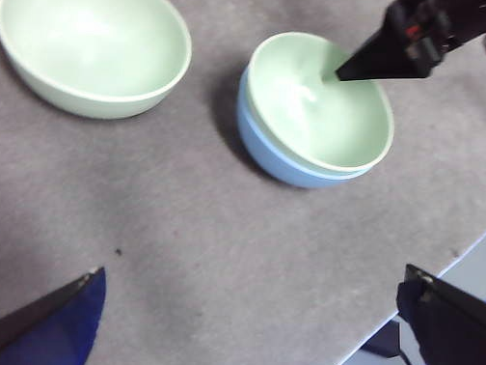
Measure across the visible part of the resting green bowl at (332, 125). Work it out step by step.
Real size ~ 13.8 cm
Edge pixels: (257, 47), (376, 162)
Apparent size = sqrt((376 - 257)**2 + (162 - 47)**2) = 165 px
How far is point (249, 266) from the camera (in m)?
0.34
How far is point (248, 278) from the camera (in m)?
0.34
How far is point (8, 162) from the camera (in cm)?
30.9
